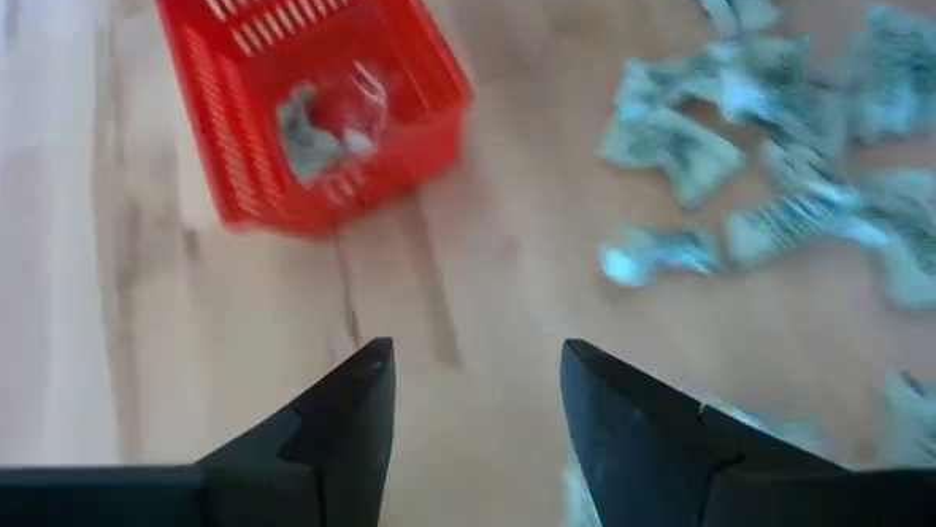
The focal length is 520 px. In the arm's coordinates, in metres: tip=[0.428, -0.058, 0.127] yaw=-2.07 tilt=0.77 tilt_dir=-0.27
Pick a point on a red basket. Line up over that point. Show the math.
Red basket: pixel (264, 35)
Going straight down, the gripper lands at: (518, 423)
Gap right in the picture ≈ -0.127 m
Gap up in the picture ≈ 0.211 m
Picture right, in the arm's axes = (cos(yaw), sin(yaw)) = (cos(-2.07), sin(-2.07)) = (-0.479, -0.878)
Picture up, in the arm's axes = (-sin(yaw), cos(yaw)) = (0.878, -0.479)
Move = gap right · picture right + gap up · picture up = -0.127 · (-0.479, -0.878) + 0.211 · (0.878, -0.479) = (0.246, 0.010) m
New position = tip + move = (0.428, -0.058) + (0.246, 0.010) = (0.674, -0.048) m
Length of the move = √(0.246² + 0.010²) = 0.246 m
Lined up before moving (within 0.02 m)? 0.246 ≥ 0.02, so no
